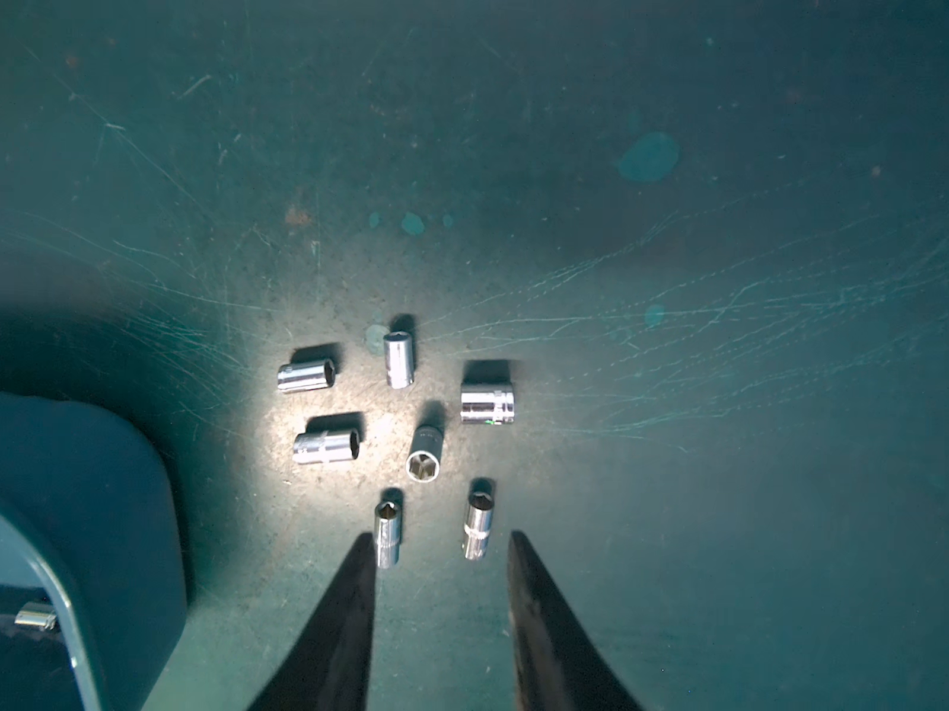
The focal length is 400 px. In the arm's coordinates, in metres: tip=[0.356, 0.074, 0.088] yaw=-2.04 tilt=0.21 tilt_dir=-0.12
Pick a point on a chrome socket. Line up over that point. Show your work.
Chrome socket: pixel (319, 448)
Where the gripper would land: (455, 419)
Offset right in the image ~ -0.058 m
Offset up in the image ~ -0.010 m
Image right, in the arm's axes = (cos(yaw), sin(yaw)) = (cos(-2.04), sin(-2.04)) = (-0.452, -0.892)
Image up, in the arm's axes = (-sin(yaw), cos(yaw)) = (0.892, -0.452)
Move = offset right * image right + offset up * image up = -0.058 * (-0.452, -0.892) + (-0.010) * (0.892, -0.452) = (0.017, 0.056) m
Goal = tip + move = (0.356, 0.074) + (0.017, 0.056) = (0.373, 0.130) m
Distance to move = sqrt(0.017**2 + 0.056**2) = 0.059 m
Lined up already (within 0.02 m)? 0.059 >= 0.02, so no
